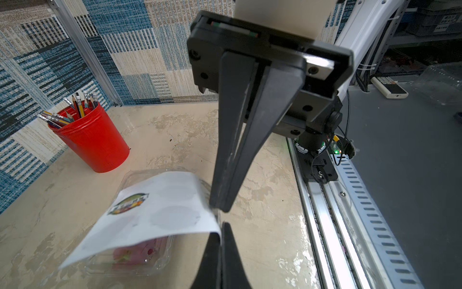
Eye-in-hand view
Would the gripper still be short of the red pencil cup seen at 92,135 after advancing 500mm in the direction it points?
no
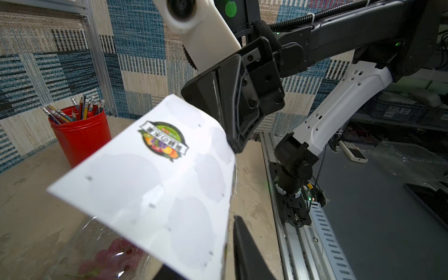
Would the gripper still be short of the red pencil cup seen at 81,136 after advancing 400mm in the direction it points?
no
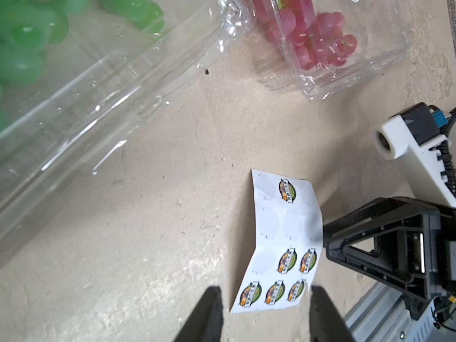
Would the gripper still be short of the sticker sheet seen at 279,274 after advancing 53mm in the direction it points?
yes
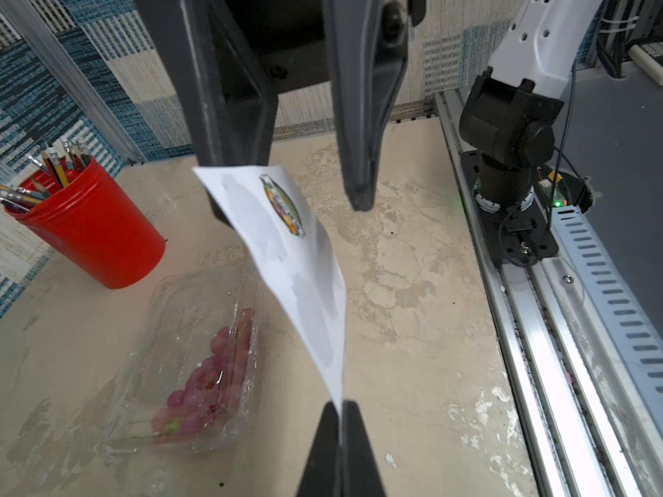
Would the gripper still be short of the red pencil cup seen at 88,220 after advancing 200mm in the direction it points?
yes
